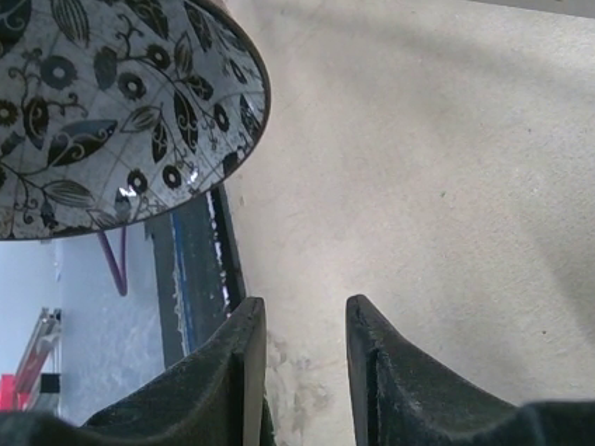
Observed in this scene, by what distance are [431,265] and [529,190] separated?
51 mm

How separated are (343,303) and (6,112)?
0.166 metres

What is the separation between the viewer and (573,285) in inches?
6.71

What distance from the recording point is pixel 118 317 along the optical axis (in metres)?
0.574

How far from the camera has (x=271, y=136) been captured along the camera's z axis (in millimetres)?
360

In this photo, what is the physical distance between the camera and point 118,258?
602 millimetres

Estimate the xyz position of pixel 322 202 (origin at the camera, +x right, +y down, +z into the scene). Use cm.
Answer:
(1.3, -1.1, 29.8)

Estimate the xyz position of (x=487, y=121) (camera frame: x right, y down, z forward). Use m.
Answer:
(0.073, -0.039, 0.210)

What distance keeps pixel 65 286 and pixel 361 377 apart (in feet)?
2.754

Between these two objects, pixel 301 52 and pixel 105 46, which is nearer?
pixel 105 46

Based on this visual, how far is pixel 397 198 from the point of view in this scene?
24.7 cm

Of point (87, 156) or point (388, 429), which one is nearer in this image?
point (388, 429)

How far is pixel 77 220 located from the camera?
0.185 meters

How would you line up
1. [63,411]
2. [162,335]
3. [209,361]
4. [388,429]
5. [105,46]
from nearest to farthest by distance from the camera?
[388,429] → [209,361] → [105,46] → [162,335] → [63,411]

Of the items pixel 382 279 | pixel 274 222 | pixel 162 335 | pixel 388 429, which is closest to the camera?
pixel 388 429

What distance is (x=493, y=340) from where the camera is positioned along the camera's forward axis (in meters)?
0.192

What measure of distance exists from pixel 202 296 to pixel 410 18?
0.242m

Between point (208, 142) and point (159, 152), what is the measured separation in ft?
0.068

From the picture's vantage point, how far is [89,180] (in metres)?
0.186

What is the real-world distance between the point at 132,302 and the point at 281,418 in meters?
0.287

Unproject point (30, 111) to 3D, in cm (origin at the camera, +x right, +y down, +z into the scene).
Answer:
(-8.5, -3.6, 17.8)

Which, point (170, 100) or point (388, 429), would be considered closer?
point (388, 429)

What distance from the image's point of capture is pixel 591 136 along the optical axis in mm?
173
